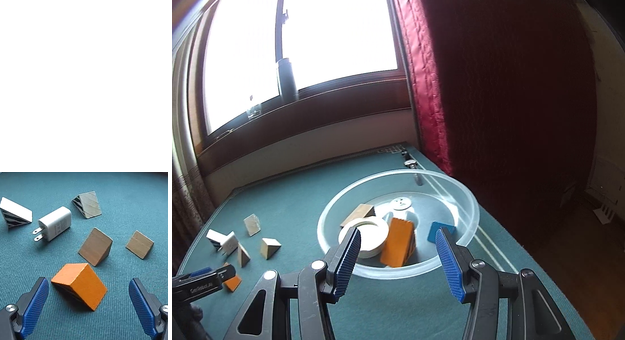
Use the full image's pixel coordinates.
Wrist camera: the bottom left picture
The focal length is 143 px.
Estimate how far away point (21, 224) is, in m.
0.211
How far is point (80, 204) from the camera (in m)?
0.229
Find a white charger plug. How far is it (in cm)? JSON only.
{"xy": [55, 223], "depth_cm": 17.8}
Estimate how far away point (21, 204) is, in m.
0.249
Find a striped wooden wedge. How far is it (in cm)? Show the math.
Position in the image: (87, 205)
Opposite edges: (83, 193), (90, 218)
Size in the image = √((90 - 83)² + (218 - 193)²) = 26 px
Actual size ≈ 4.3 cm
Distance from the camera = focal length × actual size / size in the image = 143 × 4.3 / 26 = 23.6 cm
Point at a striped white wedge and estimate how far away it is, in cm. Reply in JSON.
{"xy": [15, 213], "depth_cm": 19.4}
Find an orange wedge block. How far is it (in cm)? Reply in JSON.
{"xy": [80, 284], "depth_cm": 12.9}
